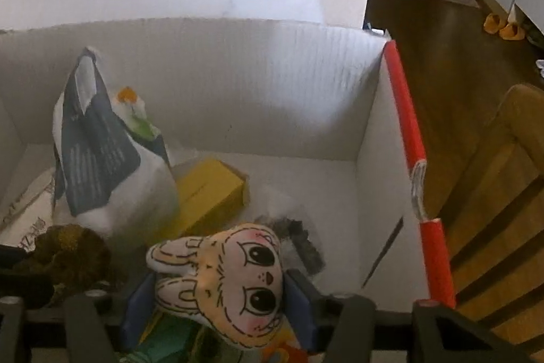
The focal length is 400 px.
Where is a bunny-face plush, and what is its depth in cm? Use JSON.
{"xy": [228, 281], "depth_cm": 13.3}
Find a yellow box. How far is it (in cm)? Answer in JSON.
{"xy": [213, 190], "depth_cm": 23.7}
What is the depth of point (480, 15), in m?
1.909
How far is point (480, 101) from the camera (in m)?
1.431
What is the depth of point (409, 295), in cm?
14.1
